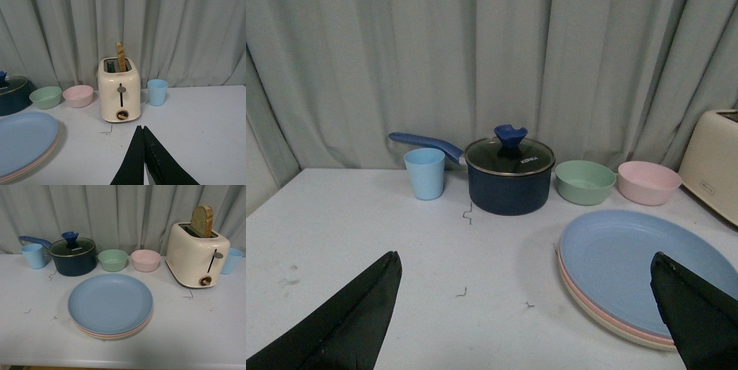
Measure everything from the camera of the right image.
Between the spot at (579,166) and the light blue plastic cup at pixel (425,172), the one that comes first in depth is the light blue plastic cup at pixel (425,172).
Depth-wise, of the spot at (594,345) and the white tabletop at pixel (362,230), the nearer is the spot at (594,345).
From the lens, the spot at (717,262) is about 16.3in away.
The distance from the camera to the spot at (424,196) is 23.3in.
